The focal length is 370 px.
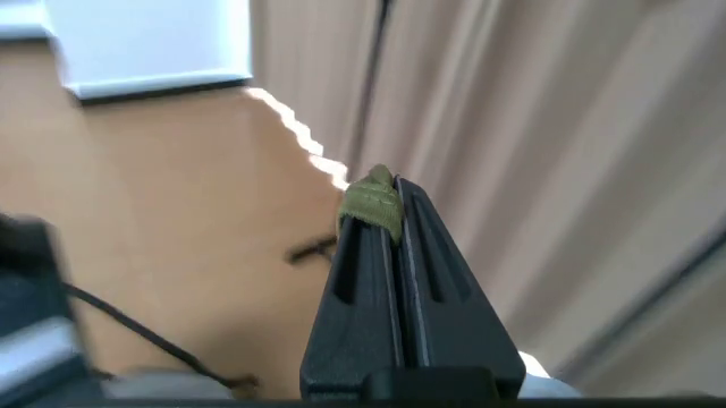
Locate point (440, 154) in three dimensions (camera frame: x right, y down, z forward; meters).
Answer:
(0.228, -0.143, 1.055)

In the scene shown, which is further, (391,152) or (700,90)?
(391,152)

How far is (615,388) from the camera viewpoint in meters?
0.875

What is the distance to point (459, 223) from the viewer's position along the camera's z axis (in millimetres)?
1084

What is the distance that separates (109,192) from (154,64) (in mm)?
781

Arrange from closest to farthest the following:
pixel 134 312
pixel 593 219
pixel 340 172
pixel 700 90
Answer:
pixel 700 90, pixel 593 219, pixel 134 312, pixel 340 172

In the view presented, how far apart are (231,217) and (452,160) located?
0.784 m

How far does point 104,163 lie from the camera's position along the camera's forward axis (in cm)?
144.8

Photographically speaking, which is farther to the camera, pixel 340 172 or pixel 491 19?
pixel 340 172

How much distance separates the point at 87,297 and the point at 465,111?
3.820 feet

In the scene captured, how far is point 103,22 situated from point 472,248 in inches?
69.89

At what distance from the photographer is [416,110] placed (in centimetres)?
104.6

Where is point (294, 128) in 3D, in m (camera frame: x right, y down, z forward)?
(-0.303, -0.346, 1.680)

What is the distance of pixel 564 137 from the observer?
76.5 centimetres

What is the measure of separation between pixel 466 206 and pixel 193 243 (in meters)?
0.880

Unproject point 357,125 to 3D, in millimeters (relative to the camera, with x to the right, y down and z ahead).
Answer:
(-10, -268, 1246)

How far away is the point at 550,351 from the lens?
3.298 feet

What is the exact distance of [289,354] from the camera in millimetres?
984

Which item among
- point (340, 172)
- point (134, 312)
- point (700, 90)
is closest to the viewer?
point (700, 90)

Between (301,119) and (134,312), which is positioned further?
(301,119)

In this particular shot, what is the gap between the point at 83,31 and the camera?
155.2 cm

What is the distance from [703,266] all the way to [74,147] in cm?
201.4

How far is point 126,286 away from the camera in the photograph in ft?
3.556
